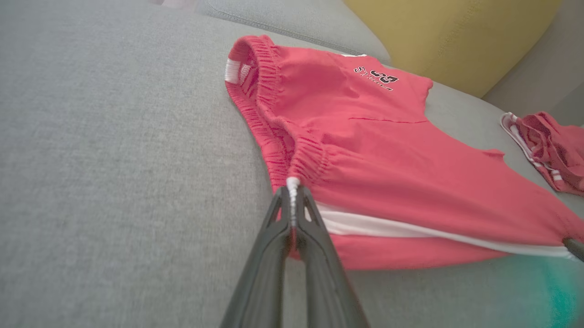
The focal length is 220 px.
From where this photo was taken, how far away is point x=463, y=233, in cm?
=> 15.9 cm.
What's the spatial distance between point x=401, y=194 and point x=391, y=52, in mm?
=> 741 mm.
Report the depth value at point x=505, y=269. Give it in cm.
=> 20.0 cm.
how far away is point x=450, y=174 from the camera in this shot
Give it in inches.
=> 8.6 in.
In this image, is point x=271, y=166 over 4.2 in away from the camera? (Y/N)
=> Y.
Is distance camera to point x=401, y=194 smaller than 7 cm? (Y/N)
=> N.
